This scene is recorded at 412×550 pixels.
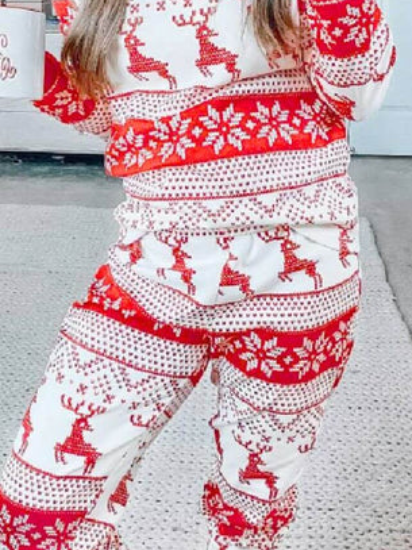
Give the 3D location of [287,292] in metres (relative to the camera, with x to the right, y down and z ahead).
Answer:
(0.08, 0.02, 1.05)

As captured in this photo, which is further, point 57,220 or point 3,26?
point 57,220

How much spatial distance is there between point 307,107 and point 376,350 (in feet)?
5.47

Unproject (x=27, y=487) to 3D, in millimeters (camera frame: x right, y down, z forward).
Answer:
(-180, 214, 1054)

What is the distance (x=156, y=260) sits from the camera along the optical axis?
1.04 meters

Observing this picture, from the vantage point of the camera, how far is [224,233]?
3.36 ft

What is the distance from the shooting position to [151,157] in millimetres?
1028

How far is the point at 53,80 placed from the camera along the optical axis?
114 centimetres

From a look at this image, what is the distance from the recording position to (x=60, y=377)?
1070 millimetres

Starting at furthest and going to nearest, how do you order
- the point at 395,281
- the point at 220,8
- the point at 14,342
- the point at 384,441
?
the point at 395,281 > the point at 14,342 > the point at 384,441 > the point at 220,8

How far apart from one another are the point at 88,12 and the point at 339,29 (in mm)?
257

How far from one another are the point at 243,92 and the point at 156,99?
87 millimetres

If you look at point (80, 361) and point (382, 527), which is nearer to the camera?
point (80, 361)

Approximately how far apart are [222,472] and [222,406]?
0.27 ft

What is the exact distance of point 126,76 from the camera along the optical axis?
3.42 ft

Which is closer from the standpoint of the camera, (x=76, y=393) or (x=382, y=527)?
(x=76, y=393)

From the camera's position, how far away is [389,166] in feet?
15.5

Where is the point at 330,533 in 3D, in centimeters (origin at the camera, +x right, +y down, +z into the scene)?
(22, 45, 183)

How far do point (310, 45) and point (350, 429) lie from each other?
4.44ft

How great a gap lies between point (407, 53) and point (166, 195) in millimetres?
3952

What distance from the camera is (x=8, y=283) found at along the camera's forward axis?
307 centimetres

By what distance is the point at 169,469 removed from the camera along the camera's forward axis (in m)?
2.04

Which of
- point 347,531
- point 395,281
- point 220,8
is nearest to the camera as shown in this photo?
point 220,8
